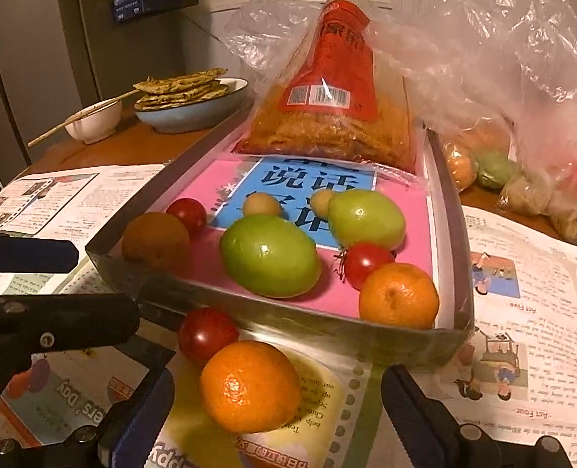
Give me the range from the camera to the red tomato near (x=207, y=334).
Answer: 134 millimetres
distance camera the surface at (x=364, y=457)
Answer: 110 millimetres
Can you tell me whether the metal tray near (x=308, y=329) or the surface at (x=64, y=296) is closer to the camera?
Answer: The surface at (x=64, y=296)
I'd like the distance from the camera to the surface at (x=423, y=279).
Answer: 129 millimetres
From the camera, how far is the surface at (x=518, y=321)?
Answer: 160 millimetres
